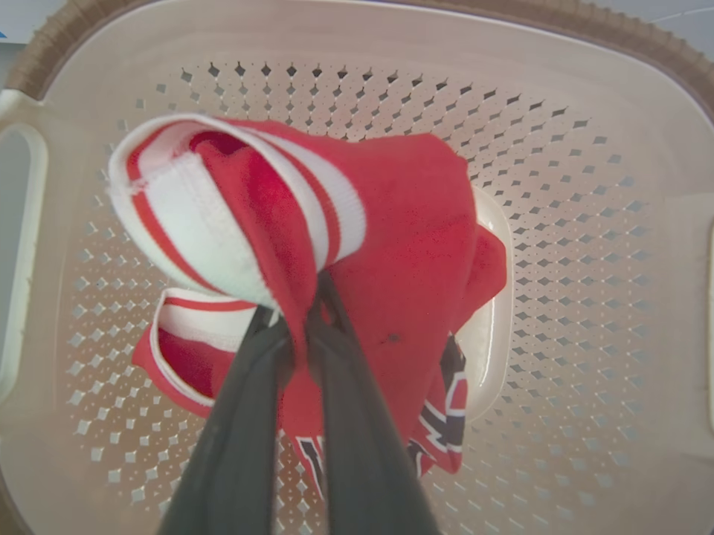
In camera coordinates, pixel x=50, y=172 has a depth of five inches.
The distance of pixel x=50, y=172 from the cream basket at x=585, y=245 is about eleven inches.
Relative to the camera, pixel x=645, y=326 sits at a depth of eight inches.
The camera depth at the cream basket at x=585, y=245 is nine inches.
In the real scene, pixel x=75, y=481 and pixel x=500, y=122 are separated by eleven inches, point to point.
